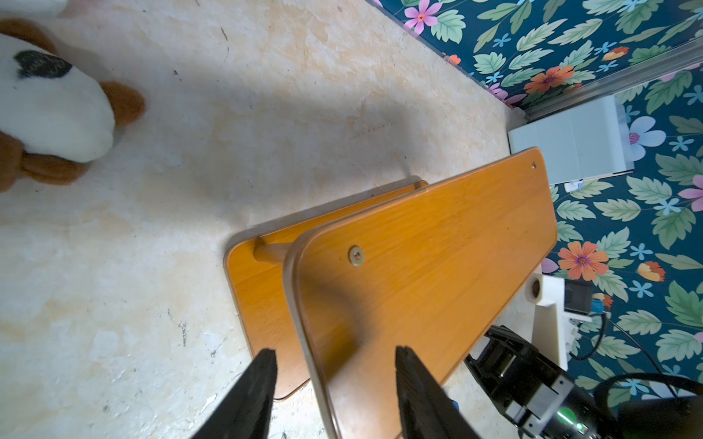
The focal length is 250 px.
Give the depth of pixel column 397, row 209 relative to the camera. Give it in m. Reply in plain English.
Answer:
In this image, the depth of pixel column 397, row 209 is roughly 0.119 meters.
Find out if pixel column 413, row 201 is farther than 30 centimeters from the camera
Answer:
Nope
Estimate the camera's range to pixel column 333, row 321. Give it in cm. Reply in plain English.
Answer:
The camera sees pixel column 333, row 321 at a depth of 9.4 centimeters.
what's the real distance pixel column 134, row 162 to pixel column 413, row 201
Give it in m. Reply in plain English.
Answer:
distance from pixel column 134, row 162 to pixel column 413, row 201 is roughly 0.201 meters
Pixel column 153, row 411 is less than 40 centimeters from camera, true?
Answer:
Yep
